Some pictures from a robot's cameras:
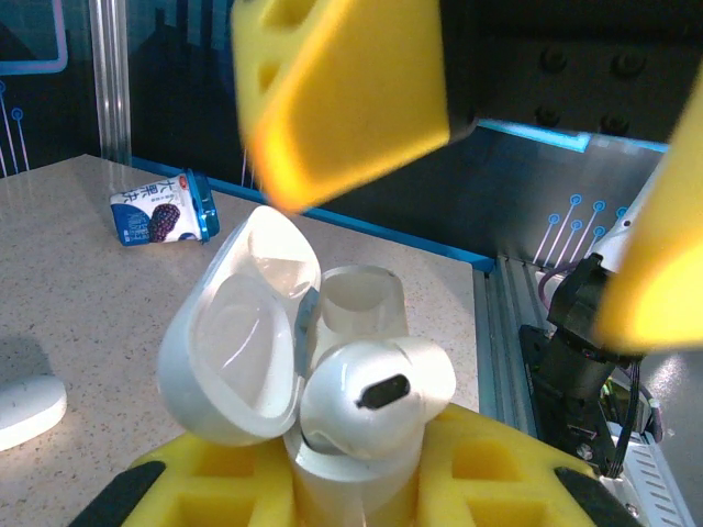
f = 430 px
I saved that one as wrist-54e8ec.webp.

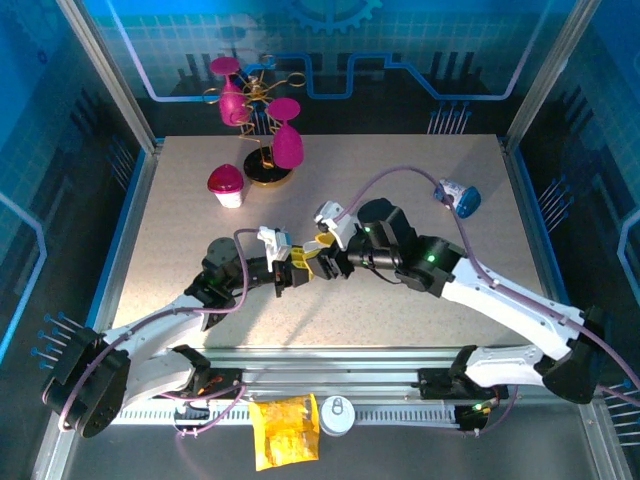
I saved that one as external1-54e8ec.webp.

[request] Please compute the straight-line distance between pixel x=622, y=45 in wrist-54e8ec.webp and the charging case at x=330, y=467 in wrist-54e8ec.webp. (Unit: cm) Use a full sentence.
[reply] The real-world distance between pixel x=622, y=45 in wrist-54e8ec.webp and the charging case at x=330, y=467 in wrist-54e8ec.webp is approximately 10.3 cm.
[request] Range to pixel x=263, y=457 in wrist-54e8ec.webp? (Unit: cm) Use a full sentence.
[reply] In camera coordinates, pixel x=263, y=457 in wrist-54e8ec.webp has a depth of 6.4 cm.
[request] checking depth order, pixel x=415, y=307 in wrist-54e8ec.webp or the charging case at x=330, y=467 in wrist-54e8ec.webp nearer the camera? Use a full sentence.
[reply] Of pixel x=415, y=307 in wrist-54e8ec.webp and the charging case at x=330, y=467 in wrist-54e8ec.webp, nearest the camera position is the charging case at x=330, y=467 in wrist-54e8ec.webp.
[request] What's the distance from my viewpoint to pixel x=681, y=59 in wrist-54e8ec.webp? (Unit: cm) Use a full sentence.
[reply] Relative to the camera, pixel x=681, y=59 in wrist-54e8ec.webp sits at a depth of 8.8 cm.
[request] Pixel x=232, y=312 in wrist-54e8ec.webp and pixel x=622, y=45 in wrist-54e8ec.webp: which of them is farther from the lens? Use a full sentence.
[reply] Measured from the camera, the farther of pixel x=232, y=312 in wrist-54e8ec.webp and pixel x=622, y=45 in wrist-54e8ec.webp is pixel x=622, y=45 in wrist-54e8ec.webp.
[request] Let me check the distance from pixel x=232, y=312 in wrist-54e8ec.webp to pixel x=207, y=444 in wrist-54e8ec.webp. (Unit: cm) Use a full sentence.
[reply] The Euclidean distance from pixel x=232, y=312 in wrist-54e8ec.webp to pixel x=207, y=444 in wrist-54e8ec.webp measures 2.1 cm.
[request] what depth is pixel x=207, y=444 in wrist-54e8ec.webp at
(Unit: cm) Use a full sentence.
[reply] The camera sees pixel x=207, y=444 in wrist-54e8ec.webp at a depth of 6.7 cm.
